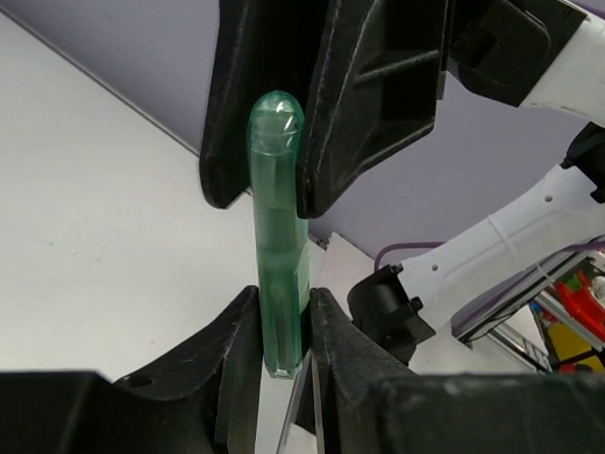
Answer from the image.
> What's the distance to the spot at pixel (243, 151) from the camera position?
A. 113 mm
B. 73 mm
A
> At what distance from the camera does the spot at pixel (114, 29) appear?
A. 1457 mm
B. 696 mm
B
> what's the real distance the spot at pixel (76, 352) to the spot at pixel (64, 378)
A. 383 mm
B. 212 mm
A
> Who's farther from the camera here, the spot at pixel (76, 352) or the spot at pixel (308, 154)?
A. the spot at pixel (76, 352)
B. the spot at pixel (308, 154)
A
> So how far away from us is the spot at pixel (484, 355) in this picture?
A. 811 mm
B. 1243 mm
A
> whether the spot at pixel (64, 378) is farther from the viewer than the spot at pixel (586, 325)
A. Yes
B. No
B
